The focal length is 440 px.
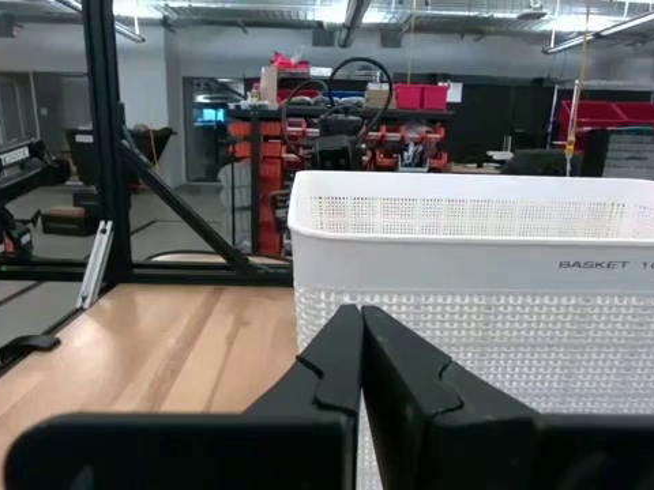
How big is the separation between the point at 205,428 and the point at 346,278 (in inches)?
5.71

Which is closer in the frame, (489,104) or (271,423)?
(271,423)

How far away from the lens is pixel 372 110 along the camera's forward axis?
2144mm

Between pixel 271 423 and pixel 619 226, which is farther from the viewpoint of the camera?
pixel 619 226

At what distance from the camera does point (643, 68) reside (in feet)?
15.895

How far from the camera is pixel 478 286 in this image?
0.598ft

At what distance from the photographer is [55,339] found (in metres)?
0.516

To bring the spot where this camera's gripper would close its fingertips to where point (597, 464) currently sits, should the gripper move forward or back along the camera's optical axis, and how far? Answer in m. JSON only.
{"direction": "back", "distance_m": 0.074}

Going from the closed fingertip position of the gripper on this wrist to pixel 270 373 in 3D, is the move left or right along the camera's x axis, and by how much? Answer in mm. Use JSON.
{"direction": "left", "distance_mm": 69}

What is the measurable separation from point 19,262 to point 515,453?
0.902 meters

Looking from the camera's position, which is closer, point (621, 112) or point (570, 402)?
point (570, 402)

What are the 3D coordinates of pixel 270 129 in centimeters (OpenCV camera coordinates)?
(-32.0, -64.7, 248.1)

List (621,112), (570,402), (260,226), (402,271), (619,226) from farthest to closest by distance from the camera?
1. (621,112)
2. (260,226)
3. (619,226)
4. (570,402)
5. (402,271)

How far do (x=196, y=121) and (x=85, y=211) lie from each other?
1850 millimetres

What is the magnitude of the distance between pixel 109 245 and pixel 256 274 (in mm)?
238

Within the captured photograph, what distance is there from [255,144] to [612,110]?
10.166 ft

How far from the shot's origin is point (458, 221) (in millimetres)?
421

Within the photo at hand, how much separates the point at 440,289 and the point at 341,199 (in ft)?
0.799

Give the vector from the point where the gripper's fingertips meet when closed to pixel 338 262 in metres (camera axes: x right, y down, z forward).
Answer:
(-0.003, -0.012, 0.067)

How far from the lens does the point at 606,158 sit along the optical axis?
7.308 ft

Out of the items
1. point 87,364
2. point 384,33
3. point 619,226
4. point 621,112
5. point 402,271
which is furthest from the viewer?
point 384,33

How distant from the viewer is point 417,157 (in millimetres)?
2172

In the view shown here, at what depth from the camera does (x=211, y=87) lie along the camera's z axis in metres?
5.086

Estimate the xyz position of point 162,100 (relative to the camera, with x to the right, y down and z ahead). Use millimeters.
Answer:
(-1923, -1696, 5104)

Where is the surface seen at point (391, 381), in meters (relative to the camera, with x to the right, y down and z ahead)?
(0.011, 0.023, 0.073)

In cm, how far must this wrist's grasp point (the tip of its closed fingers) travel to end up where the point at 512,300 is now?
10.3

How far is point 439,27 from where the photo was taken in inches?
184.24
